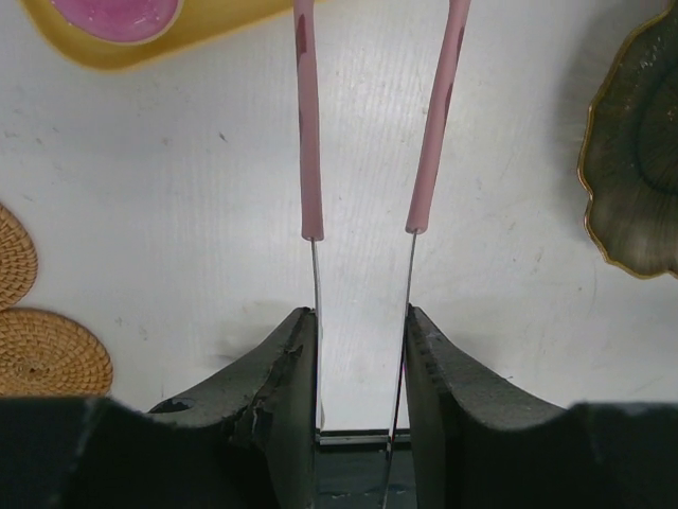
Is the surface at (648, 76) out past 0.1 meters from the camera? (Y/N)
Y.
